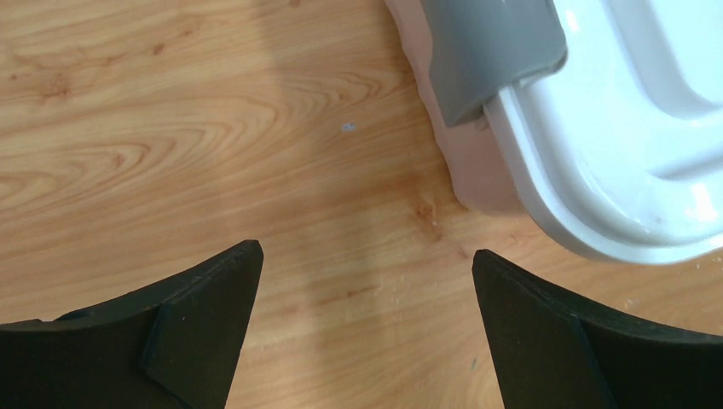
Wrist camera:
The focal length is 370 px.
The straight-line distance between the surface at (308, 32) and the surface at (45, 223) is 206mm.
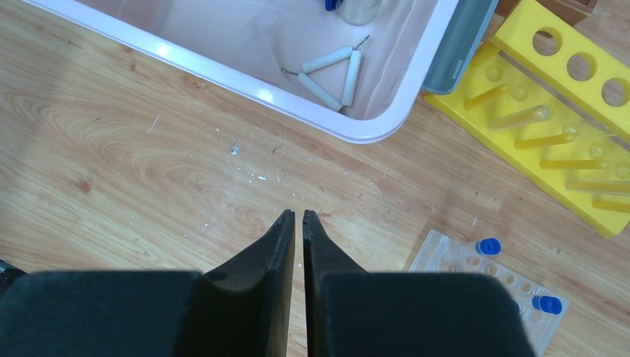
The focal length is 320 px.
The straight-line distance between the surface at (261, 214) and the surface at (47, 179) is 242mm.
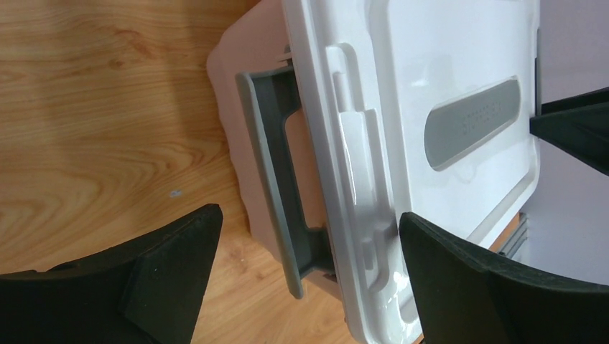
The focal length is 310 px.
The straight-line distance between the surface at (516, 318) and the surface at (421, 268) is 54mm.
